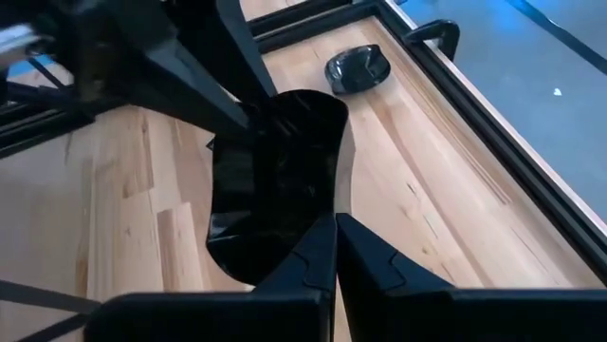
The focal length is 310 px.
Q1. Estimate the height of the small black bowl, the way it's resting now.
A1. 2.9 centimetres

